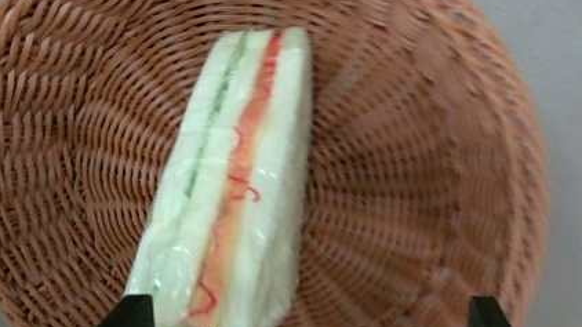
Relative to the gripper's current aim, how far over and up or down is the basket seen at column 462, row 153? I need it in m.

Right: 0.067 m / up: 0.024 m

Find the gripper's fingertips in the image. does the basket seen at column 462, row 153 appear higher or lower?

Higher

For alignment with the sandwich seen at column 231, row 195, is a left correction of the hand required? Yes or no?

Yes

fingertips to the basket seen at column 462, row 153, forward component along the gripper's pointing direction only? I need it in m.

0.110 m

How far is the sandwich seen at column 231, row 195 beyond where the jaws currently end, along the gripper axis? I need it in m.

0.051 m

